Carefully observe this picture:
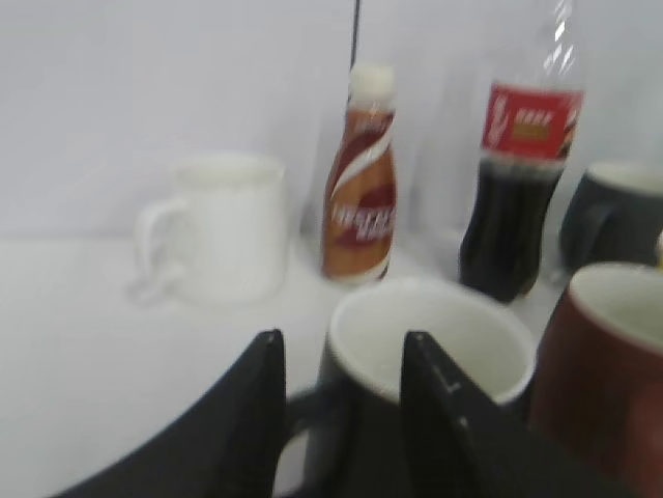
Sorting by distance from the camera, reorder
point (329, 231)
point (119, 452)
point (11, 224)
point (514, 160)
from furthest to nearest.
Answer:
point (11, 224), point (329, 231), point (514, 160), point (119, 452)

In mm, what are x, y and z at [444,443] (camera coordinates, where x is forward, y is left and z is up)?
(82, -18, -34)

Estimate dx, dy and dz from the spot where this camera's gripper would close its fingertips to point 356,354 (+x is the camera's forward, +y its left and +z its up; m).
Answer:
(0.088, -0.008, -0.015)

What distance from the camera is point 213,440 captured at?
0.243 feet

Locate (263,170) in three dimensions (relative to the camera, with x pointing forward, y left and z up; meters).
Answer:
(0.392, 0.052, 0.047)

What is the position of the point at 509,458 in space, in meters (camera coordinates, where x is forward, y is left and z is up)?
(0.070, -0.024, -0.031)

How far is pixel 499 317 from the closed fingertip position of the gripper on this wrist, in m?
0.113

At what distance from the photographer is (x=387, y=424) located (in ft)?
0.556

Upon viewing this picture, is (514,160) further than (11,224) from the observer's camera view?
No

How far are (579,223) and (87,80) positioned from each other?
1.310ft

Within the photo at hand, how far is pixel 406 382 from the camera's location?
111 millimetres

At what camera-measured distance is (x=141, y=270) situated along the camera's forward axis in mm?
330

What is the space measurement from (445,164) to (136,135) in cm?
28.0

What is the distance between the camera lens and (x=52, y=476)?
226mm

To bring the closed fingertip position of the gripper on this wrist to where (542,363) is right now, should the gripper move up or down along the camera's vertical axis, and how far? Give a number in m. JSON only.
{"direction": "down", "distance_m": 0.031}

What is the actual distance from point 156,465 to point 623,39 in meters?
0.539

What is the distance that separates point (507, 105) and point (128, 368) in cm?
28.6

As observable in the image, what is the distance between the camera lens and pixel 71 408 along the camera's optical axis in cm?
26.3

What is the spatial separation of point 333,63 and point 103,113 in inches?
7.51

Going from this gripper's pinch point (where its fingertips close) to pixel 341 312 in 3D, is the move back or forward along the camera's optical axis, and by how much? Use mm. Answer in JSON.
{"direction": "forward", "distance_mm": 90}

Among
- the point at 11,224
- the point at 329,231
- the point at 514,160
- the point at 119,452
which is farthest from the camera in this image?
the point at 11,224

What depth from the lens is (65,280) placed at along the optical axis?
0.377 meters

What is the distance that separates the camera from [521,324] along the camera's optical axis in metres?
0.365

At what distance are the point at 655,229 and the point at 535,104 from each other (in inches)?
6.24

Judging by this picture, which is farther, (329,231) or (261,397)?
(329,231)

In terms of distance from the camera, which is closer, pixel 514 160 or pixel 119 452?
pixel 119 452

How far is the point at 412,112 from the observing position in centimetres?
46.1
